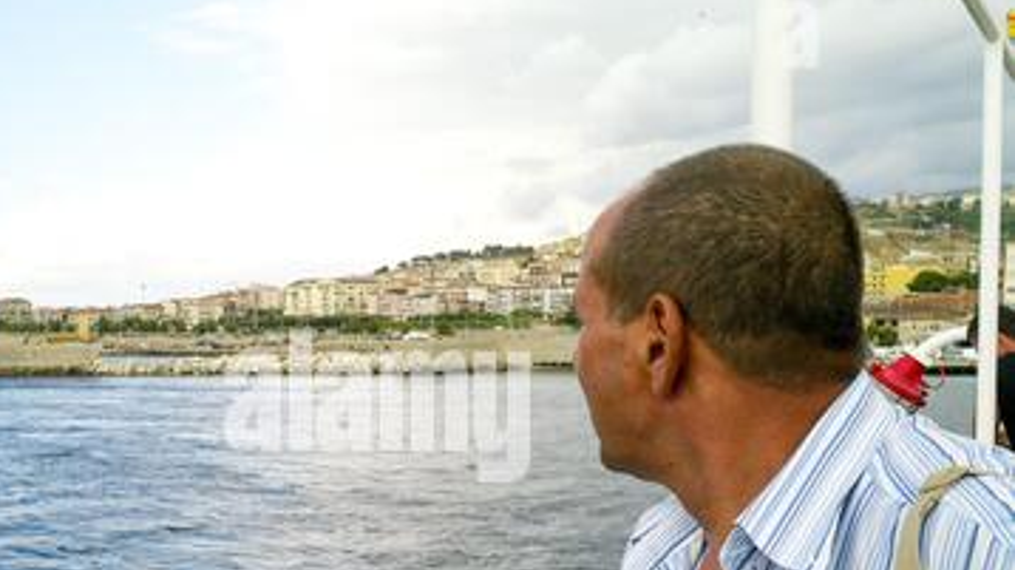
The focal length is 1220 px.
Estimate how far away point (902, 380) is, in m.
2.20
